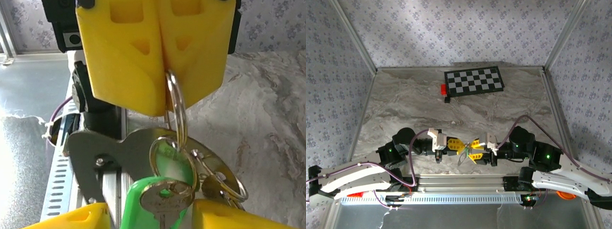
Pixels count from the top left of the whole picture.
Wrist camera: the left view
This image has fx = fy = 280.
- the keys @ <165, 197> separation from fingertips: 0.9 cm
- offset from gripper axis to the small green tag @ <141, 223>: Left: 0.3 cm; down: 0.5 cm
